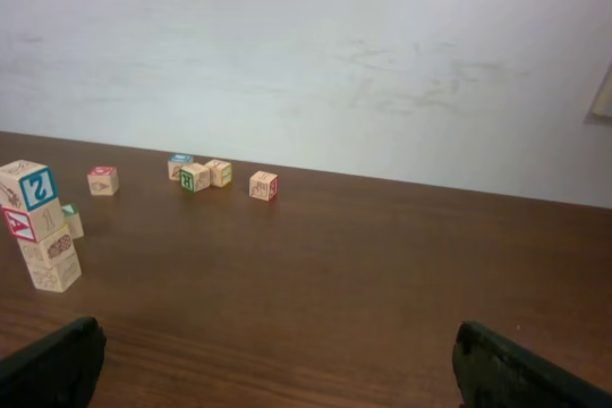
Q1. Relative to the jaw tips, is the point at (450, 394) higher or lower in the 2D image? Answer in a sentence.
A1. In the 2D image, the point at (450, 394) appears lower than the jaw tips.

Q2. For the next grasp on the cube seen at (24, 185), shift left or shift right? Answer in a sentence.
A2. The answer is left.

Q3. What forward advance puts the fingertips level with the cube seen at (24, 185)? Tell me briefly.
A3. The cube seen at (24, 185): 19.0 centimetres.

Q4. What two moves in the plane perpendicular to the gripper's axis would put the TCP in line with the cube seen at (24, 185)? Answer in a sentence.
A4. It's 19.7 centimetres to the left and 3.4 centimetres down in the gripper's frame.

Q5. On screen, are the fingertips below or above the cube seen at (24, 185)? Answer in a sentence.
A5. In the picture, the fingertips are below the cube seen at (24, 185).

